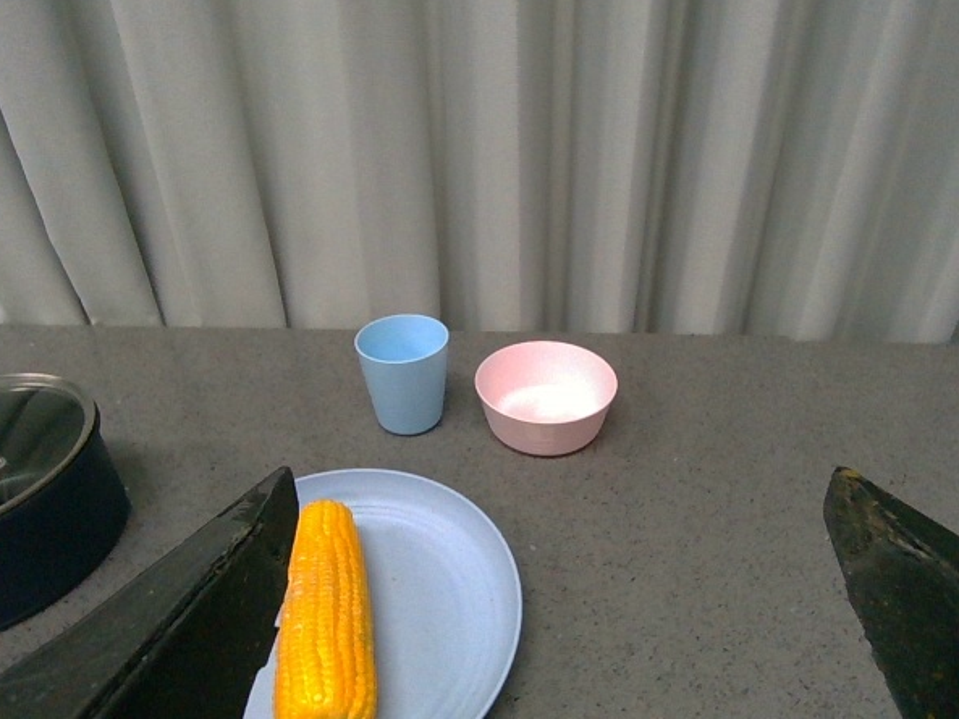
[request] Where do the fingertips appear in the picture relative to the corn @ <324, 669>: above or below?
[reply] Above
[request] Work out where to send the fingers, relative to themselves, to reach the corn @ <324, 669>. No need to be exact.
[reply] Left 0.09 meters / down 0.23 meters / forward 0.11 meters
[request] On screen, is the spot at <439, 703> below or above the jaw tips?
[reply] Below
